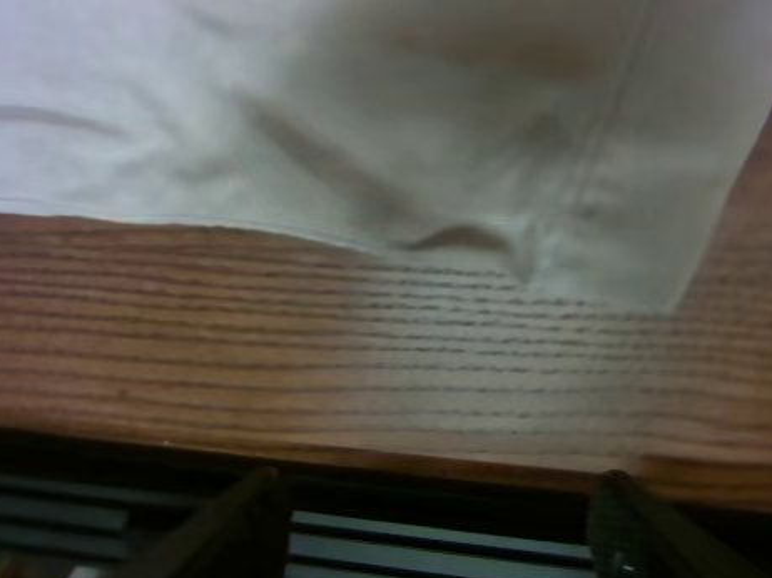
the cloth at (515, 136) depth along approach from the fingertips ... 5 cm
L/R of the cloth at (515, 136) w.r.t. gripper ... Right
